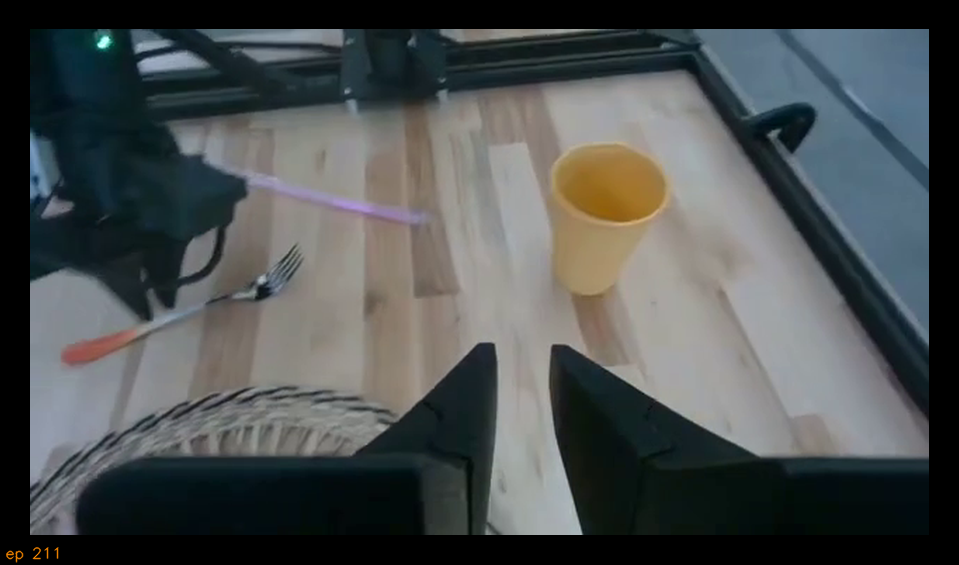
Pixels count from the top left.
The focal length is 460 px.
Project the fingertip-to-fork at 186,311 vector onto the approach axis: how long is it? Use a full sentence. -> To be level with the fork at 186,311, the gripper must still advance 10 inches.
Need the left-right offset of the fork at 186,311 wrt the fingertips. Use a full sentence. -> The lateral shift required before the jaws line up with the fork at 186,311 is 10 inches left.
